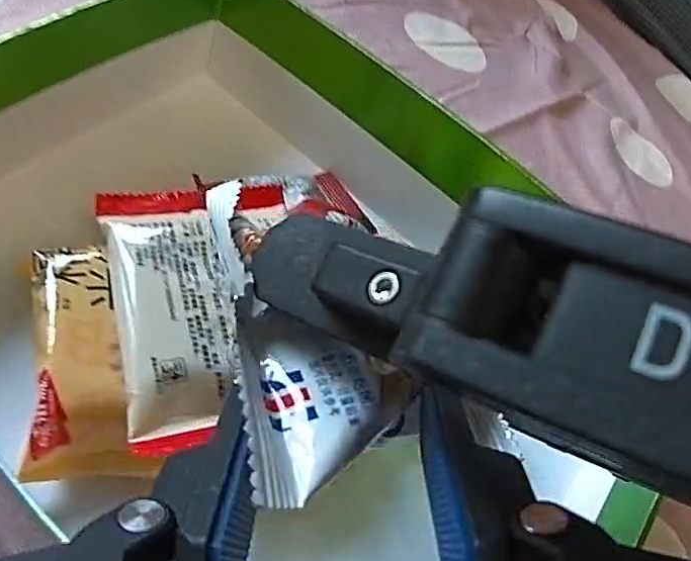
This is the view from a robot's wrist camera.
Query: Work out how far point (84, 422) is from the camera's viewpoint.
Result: Around 178mm.
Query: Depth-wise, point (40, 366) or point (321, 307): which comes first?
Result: Point (321, 307).
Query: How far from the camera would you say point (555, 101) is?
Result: Around 452mm.
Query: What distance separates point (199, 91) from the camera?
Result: Around 314mm.
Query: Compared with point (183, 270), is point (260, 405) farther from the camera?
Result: Nope.
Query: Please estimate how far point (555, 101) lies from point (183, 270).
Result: Around 360mm.
